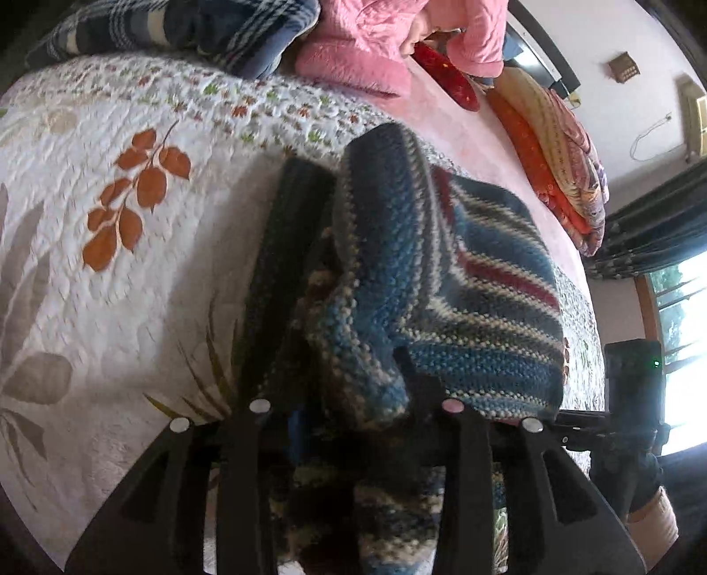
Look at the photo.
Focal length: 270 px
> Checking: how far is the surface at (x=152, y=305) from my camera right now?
Roughly 10.8 centimeters.
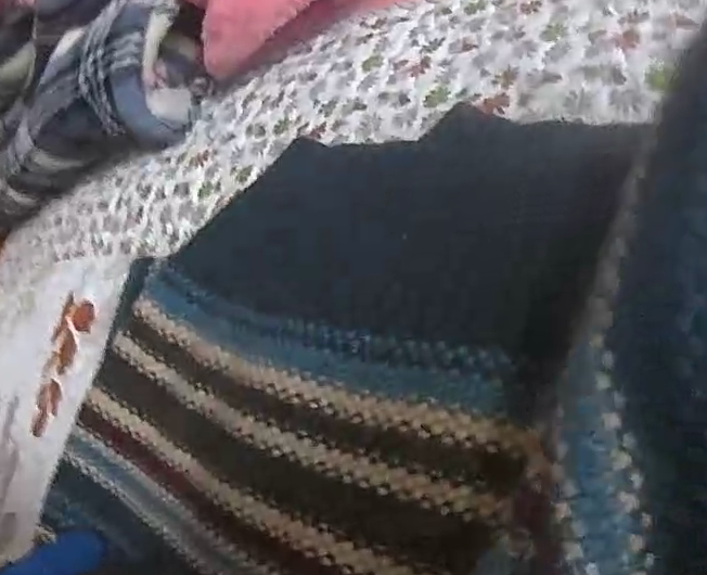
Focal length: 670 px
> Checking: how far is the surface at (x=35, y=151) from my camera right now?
Roughly 48.6 centimeters.
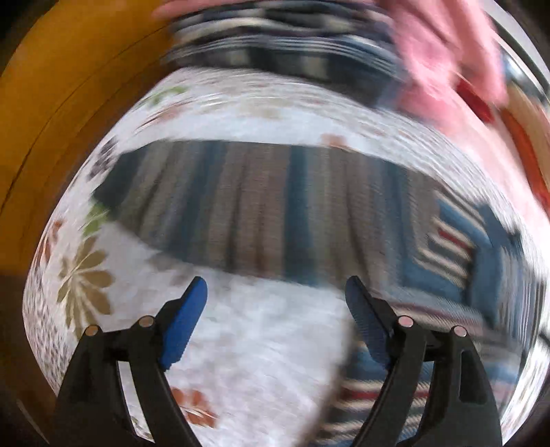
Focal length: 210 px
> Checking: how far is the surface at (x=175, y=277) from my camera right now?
Roughly 19.4 centimeters.
